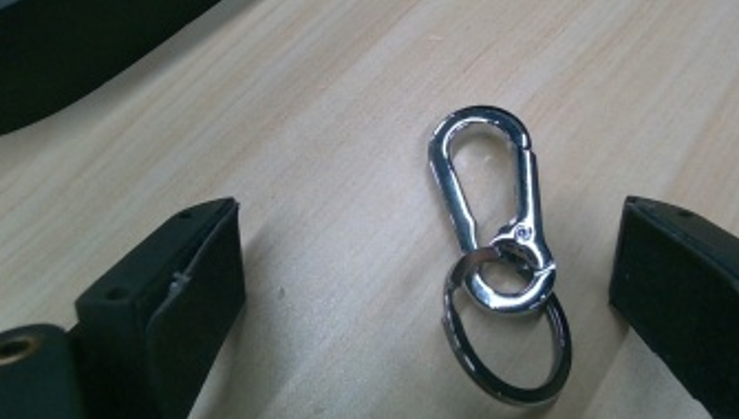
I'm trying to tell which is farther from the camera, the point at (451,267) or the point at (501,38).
The point at (501,38).
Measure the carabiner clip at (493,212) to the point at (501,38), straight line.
Approximately 54 millimetres.
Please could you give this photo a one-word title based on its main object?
Carabiner
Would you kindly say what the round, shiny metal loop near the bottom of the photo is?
It is a metal key ring.
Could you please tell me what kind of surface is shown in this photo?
A light wood-grain surface
